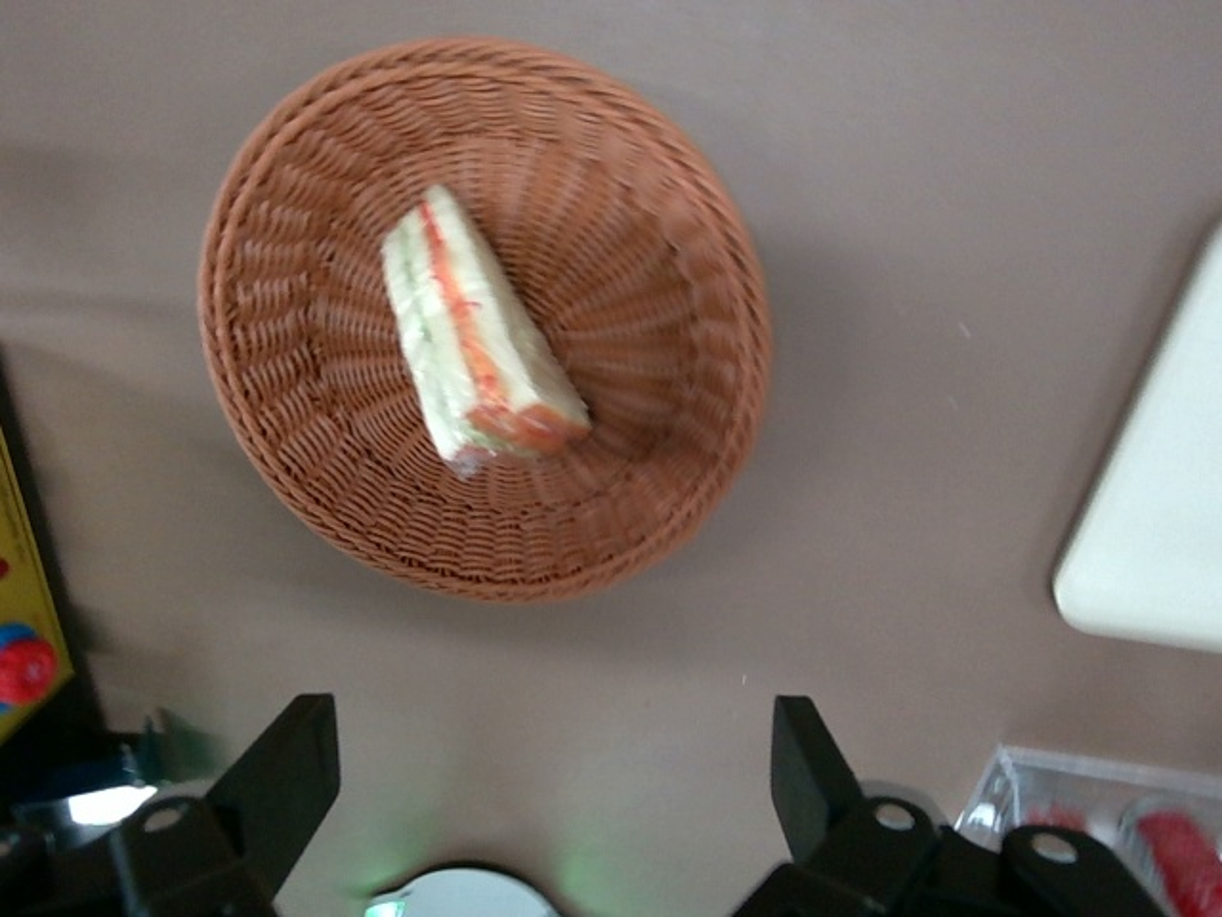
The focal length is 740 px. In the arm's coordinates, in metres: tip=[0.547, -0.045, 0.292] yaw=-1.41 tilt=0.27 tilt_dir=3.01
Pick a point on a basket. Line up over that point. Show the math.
Basket: pixel (650, 480)
Spot straight below the gripper: (629, 361)
Offset right in the picture ≈ 0.012 m
Offset up in the picture ≈ -0.068 m
Picture right, in the arm's axes = (cos(yaw), sin(yaw)) = (cos(-1.41), sin(-1.41)) = (0.160, -0.987)
Picture up, in the arm's axes = (-sin(yaw), cos(yaw)) = (0.987, 0.160)
Move = offset right × picture right + offset up × picture up = 0.012 × (0.160, -0.987) + (-0.068) × (0.987, 0.160) = (-0.065, -0.023) m
New position = tip + move = (0.547, -0.045) + (-0.065, -0.023) = (0.482, -0.068) m
Length of the move = √((-0.065)² + (-0.023)²) = 0.069 m
Lined up already (within 0.02 m)? 0.069 ≥ 0.02, so no
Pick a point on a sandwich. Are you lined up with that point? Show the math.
Sandwich: pixel (480, 335)
Spot straight below the gripper: (629, 361)
Offset right in the picture ≈ -0.061 m
Offset up in the picture ≈ 0.036 m
Picture right, in the arm's axes = (cos(yaw), sin(yaw)) = (cos(-1.41), sin(-1.41)) = (0.160, -0.987)
Picture up, in the arm's axes = (-sin(yaw), cos(yaw)) = (0.987, 0.160)
Move = offset right × picture right + offset up × picture up = -0.061 × (0.160, -0.987) + 0.036 × (0.987, 0.160) = (0.026, 0.066) m
New position = tip + move = (0.547, -0.045) + (0.026, 0.066) = (0.573, 0.021) m
Length of the move = √(0.026² + 0.066²) = 0.071 m
Lined up (within 0.02 m)? 0.071 ≥ 0.02, so no
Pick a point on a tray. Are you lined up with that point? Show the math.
Tray: pixel (1156, 518)
Spot straight below the gripper: (629, 361)
Offset right in the picture ≈ 0.317 m
Offset up in the picture ≈ -0.095 m
Picture right, in the arm's axes = (cos(yaw), sin(yaw)) = (cos(-1.41), sin(-1.41)) = (0.160, -0.987)
Picture up, in the arm's axes = (-sin(yaw), cos(yaw)) = (0.987, 0.160)
Move = offset right × picture right + offset up × picture up = 0.317 × (0.160, -0.987) + (-0.095) × (0.987, 0.160) = (-0.043, -0.328) m
New position = tip + move = (0.547, -0.045) + (-0.043, -0.328) = (0.504, -0.373) m
Length of the move = √((-0.043)² + (-0.328)²) = 0.331 m
Lined up (within 0.02 m)? 0.331 ≥ 0.02, so no
